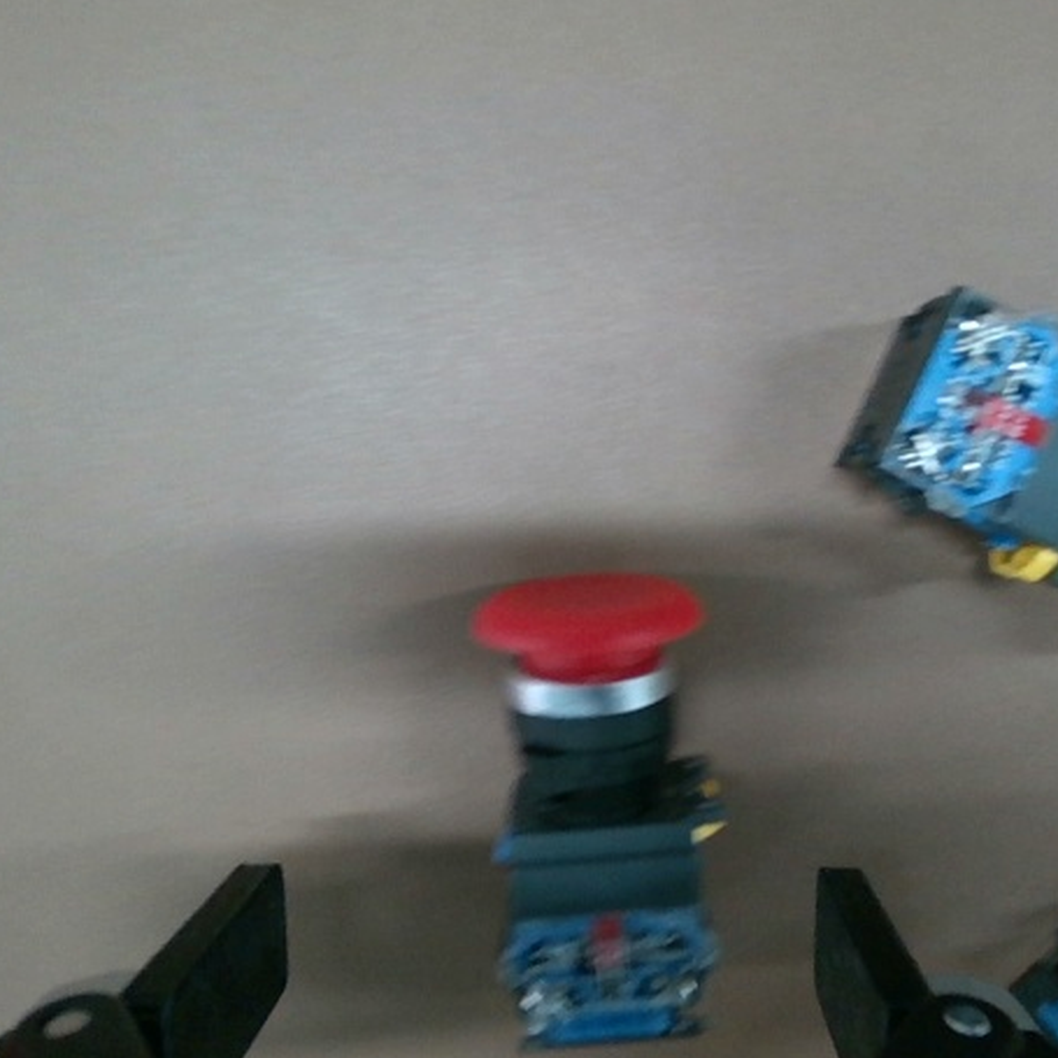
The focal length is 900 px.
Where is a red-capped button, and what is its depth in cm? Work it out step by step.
Position in the image: (598, 628)
Opposite edges: (475, 634), (698, 623)
Size in the image = √((698 - 475)² + (634 - 623)²) = 223 px
True size ≈ 3.8 cm
Distance from the camera = focal length · true size / size in the image = 900 · 3.8 / 223 = 15.3 cm
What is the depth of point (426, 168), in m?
0.164
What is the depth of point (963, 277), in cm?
17.1
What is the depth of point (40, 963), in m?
0.174
